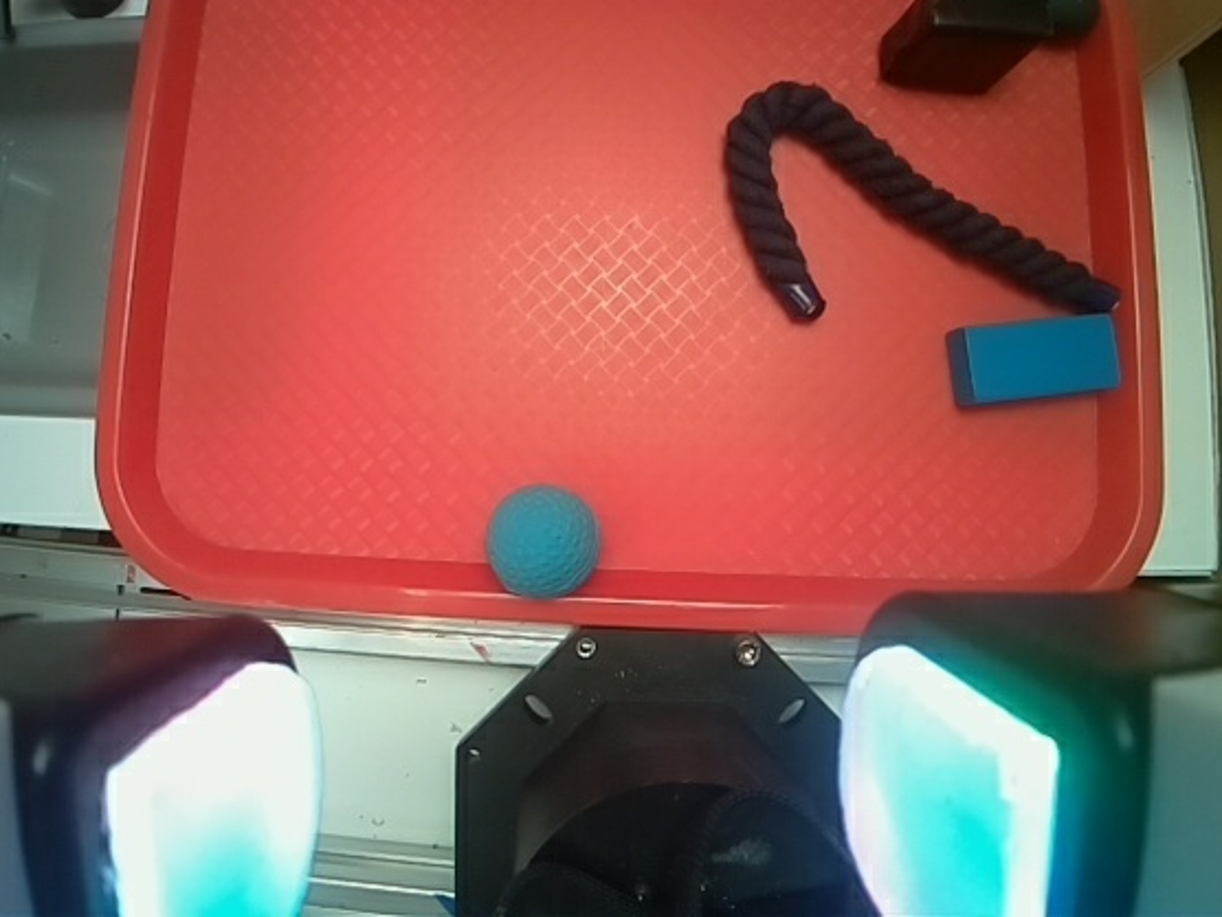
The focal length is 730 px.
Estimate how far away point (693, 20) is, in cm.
29.4
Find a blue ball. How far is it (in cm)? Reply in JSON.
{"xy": [543, 542], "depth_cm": 25.0}
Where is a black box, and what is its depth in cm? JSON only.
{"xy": [959, 36], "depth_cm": 25.2}
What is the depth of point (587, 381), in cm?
28.0
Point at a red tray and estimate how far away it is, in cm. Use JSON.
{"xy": [132, 302], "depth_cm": 27.3}
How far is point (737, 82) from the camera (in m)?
0.29
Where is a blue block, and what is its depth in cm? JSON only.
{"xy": [1031, 359], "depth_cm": 26.6}
